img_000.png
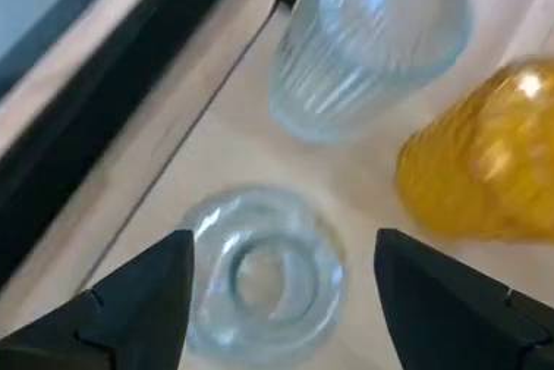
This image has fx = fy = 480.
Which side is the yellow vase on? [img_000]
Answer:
right
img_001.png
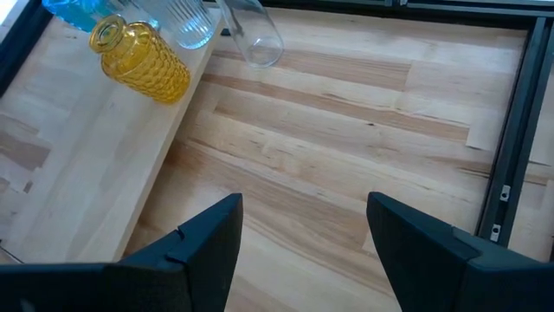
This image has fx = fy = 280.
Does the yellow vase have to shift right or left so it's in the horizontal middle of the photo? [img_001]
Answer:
right
